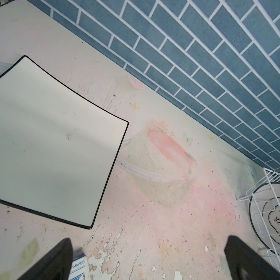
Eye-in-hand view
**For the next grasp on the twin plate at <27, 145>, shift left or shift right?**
left

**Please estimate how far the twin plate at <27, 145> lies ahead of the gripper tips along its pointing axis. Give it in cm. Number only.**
16.6

